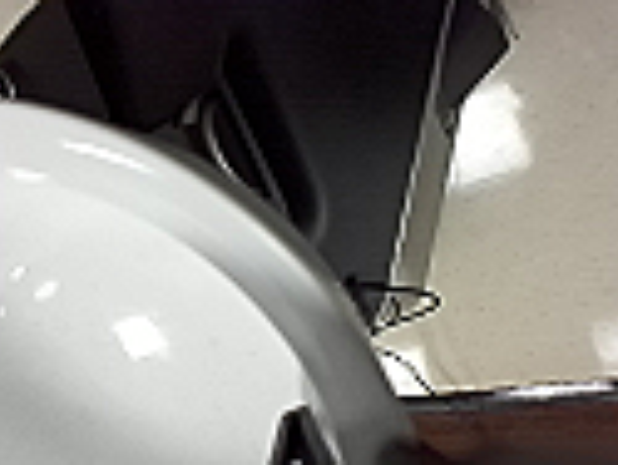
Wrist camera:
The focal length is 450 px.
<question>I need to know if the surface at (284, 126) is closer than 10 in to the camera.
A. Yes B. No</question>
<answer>B. No</answer>
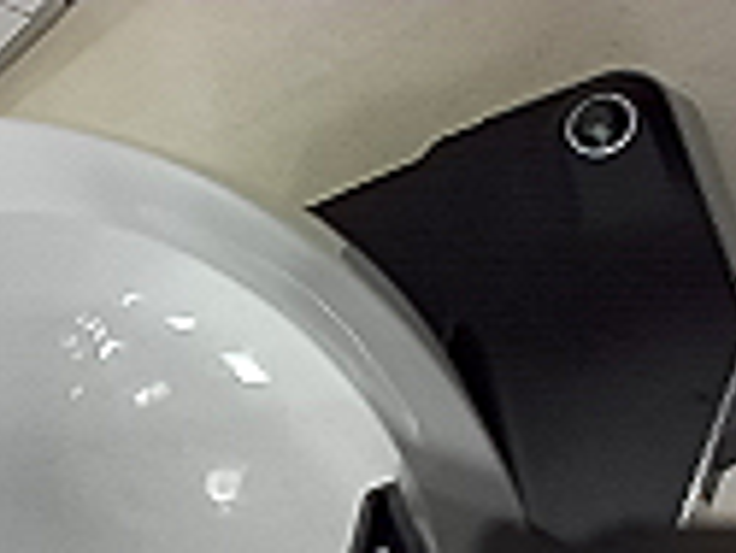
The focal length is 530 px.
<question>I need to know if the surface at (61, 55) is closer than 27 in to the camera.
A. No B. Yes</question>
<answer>A. No</answer>
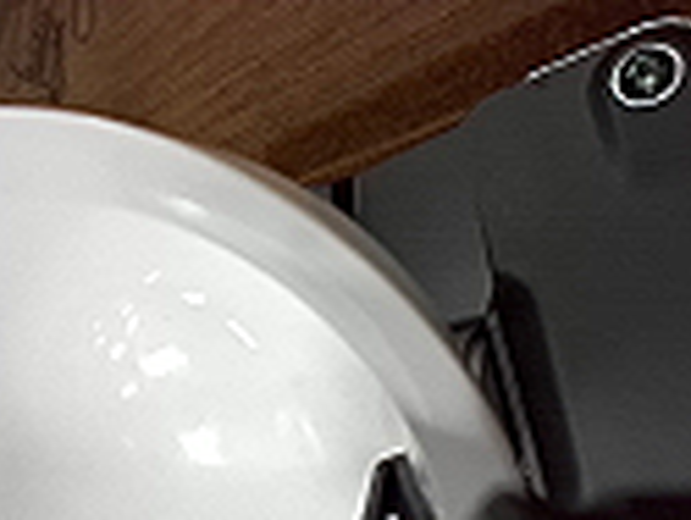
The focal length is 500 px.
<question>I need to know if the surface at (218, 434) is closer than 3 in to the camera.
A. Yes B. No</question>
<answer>B. No</answer>
